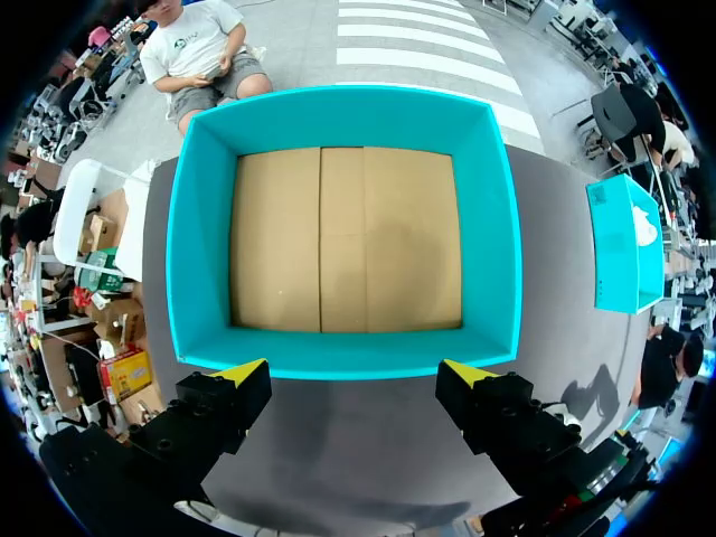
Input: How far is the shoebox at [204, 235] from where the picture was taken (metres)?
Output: 0.263 m
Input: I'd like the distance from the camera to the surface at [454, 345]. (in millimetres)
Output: 254 mm
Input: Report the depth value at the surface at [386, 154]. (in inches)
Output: 13.0 in
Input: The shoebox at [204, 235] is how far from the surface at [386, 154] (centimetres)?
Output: 28.8 cm
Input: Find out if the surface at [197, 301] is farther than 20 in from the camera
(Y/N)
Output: N
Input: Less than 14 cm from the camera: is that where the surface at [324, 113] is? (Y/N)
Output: N
